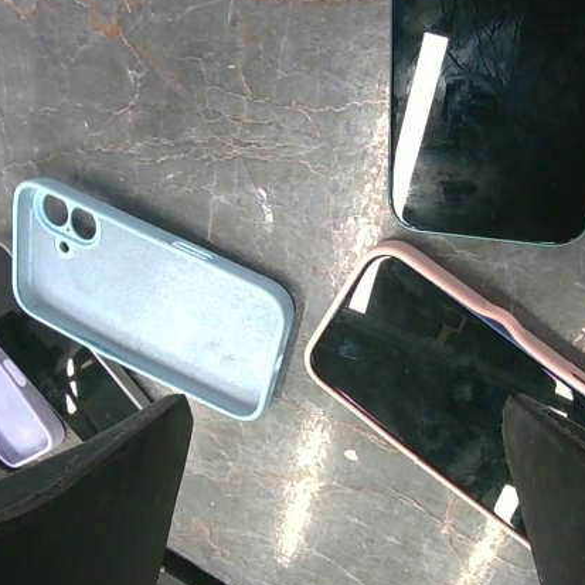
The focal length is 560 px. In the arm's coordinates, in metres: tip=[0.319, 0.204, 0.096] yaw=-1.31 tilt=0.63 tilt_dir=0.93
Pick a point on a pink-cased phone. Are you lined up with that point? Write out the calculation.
Pink-cased phone: at (577, 380)
Going straight down, the gripper lands at: (426, 319)
Error right in the image ≈ 0.057 m
Error up in the image ≈ -0.016 m
Image right, in the arm's axes = (cos(yaw), sin(yaw)) = (cos(-1.31), sin(-1.31)) = (0.258, -0.966)
Image up, in the arm's axes = (-sin(yaw), cos(yaw)) = (0.966, 0.258)
Move = error right × image right + error up × image up = 0.057 × (0.258, -0.966) + (-0.016) × (0.966, 0.258) = (-0.001, -0.059) m
New position = tip + move = (0.319, 0.204) + (-0.001, -0.059) = (0.318, 0.145) m
Distance to move = √((-0.001)² + (-0.059)²) = 0.059 m
Lined up (within 0.02 m)? 0.059 ≥ 0.02, so no
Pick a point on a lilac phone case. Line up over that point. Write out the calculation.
Lilac phone case: at (7, 411)
Going straight down, the gripper lands at: (426, 319)
Error right in the image ≈ -0.291 m
Error up in the image ≈ -0.114 m
Image right, in the arm's axes = (cos(yaw), sin(yaw)) = (cos(-1.31), sin(-1.31)) = (0.258, -0.966)
Image up, in the arm's axes = (-sin(yaw), cos(yaw)) = (0.966, 0.258)
Move = error right × image right + error up × image up = -0.291 × (0.258, -0.966) + (-0.114) × (0.966, 0.258) = (-0.185, 0.252) m
New position = tip + move = (0.319, 0.204) + (-0.185, 0.252) = (0.134, 0.456) m
Distance to move = √((-0.185)² + 0.252²) = 0.313 m
Lined up before moving (within 0.02 m)? 0.313 ≥ 0.02, so no
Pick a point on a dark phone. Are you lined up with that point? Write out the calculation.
Dark phone: at (404, 351)
Going straight down, the gripper lands at: (426, 319)
Error right in the image ≈ -0.008 m
Error up in the image ≈ -0.015 m
Image right, in the arm's axes = (cos(yaw), sin(yaw)) = (cos(-1.31), sin(-1.31)) = (0.258, -0.966)
Image up, in the arm's axes = (-sin(yaw), cos(yaw)) = (0.966, 0.258)
Move = error right × image right + error up × image up = -0.008 × (0.258, -0.966) + (-0.015) × (0.966, 0.258) = (-0.017, 0.004) m
New position = tip + move = (0.319, 0.204) + (-0.017, 0.004) = (0.302, 0.208) m
Distance to move = √((-0.017)² + 0.004²) = 0.017 m
Lined up (within 0.02 m)? 0.017 < 0.02, so yes
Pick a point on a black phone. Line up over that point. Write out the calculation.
Black phone: at (504, 74)
Going straight down, the gripper lands at: (426, 319)
Error right in the image ≈ 0.022 m
Error up in the image ≈ 0.084 m
Image right, in the arm's axes = (cos(yaw), sin(yaw)) = (cos(-1.31), sin(-1.31)) = (0.258, -0.966)
Image up, in the arm's axes = (-sin(yaw), cos(yaw)) = (0.966, 0.258)
Move = error right × image right + error up × image up = 0.022 × (0.258, -0.966) + 0.084 × (0.966, 0.258) = (0.087, 0.000) m
New position = tip + move = (0.319, 0.204) + (0.087, 0.000) = (0.406, 0.204) m
Distance to move = √(0.087² + 0.000²) = 0.087 m
Lined up before moving (within 0.02 m)? 0.087 ≥ 0.02, so no
